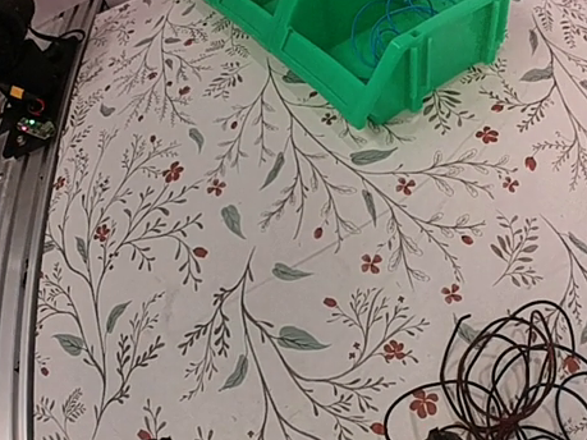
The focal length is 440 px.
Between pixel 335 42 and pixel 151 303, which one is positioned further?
pixel 335 42

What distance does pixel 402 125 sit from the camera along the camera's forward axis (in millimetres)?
323

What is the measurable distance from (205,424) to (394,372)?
0.119 metres

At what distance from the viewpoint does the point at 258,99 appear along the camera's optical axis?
0.369 m

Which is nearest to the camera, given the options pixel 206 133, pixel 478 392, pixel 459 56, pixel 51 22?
pixel 478 392

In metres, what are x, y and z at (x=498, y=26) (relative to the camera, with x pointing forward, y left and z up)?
(0.302, -0.164, 0.157)

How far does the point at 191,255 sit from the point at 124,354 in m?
0.086

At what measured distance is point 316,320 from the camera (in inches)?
10.36

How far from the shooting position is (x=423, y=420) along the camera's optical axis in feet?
0.721

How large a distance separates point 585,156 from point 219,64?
1.103 feet

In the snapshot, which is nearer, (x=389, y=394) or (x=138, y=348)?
(x=389, y=394)

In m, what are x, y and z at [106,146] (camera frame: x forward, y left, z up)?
(0.386, 0.177, 0.071)

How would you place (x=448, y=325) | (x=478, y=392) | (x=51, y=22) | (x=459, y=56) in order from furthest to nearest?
1. (x=51, y=22)
2. (x=459, y=56)
3. (x=448, y=325)
4. (x=478, y=392)

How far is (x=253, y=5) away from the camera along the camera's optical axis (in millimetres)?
367

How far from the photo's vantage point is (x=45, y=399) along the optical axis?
0.889 ft

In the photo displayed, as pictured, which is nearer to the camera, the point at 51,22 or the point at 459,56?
the point at 459,56

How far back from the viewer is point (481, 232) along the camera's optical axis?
267 millimetres

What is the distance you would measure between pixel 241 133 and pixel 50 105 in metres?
0.257

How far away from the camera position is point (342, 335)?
0.836 feet

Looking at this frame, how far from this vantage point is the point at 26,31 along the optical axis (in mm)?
374

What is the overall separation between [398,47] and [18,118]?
0.411 m

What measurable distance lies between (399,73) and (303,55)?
0.083 metres

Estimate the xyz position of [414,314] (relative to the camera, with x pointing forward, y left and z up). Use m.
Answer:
(0.251, -0.073, -0.056)
